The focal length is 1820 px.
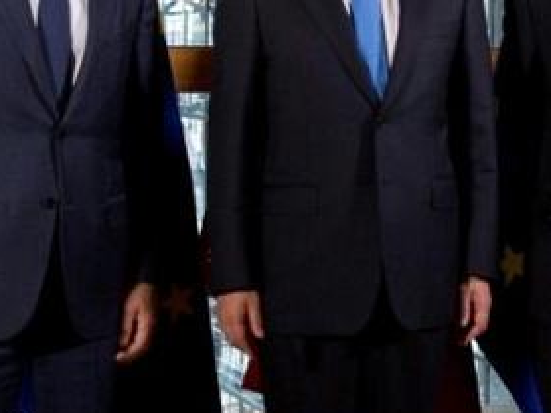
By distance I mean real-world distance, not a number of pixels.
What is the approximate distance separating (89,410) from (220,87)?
588 mm

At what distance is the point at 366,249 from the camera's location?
296 cm

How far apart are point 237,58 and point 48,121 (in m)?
0.32

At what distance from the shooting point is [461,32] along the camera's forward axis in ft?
10.0

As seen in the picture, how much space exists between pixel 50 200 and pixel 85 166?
88 millimetres

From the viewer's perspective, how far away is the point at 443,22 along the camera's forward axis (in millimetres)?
3029

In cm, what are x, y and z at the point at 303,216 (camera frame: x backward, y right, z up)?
(-297, 5, -2)

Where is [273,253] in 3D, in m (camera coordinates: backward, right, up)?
(-2.99, 0.00, -0.08)

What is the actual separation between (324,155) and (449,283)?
308 millimetres

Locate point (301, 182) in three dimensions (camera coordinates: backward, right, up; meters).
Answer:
(-2.97, 0.04, 0.04)

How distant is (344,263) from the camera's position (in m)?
2.96

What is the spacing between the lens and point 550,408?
3168 millimetres

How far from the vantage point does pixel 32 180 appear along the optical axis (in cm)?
295

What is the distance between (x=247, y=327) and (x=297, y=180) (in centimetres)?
26

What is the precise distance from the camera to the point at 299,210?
2.97 meters

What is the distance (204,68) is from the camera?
398cm

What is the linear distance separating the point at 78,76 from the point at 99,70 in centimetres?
4

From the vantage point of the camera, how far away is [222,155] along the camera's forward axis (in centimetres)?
297
